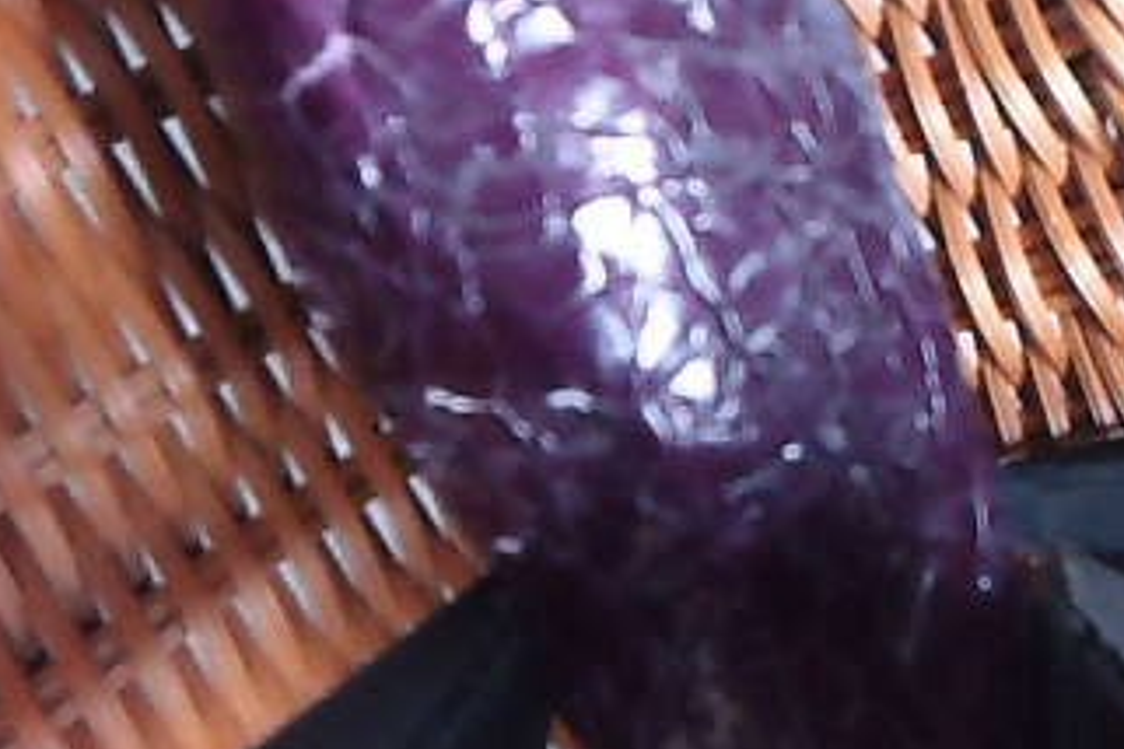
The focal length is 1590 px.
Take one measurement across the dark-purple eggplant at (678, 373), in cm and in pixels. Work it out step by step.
Actual span ≈ 4.0 cm
Opposite edges: (434, 492), (929, 252)
Span in pixels = sqrt((929 - 434)^2 + (492 - 252)^2) = 550 px
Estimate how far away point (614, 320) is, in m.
0.101
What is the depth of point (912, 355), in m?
0.113
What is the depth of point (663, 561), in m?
0.108
